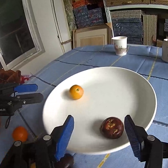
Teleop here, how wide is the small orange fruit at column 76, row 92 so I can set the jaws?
3.7 cm

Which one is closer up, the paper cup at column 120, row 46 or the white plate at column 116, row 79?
the white plate

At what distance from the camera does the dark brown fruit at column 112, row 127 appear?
16.9 cm

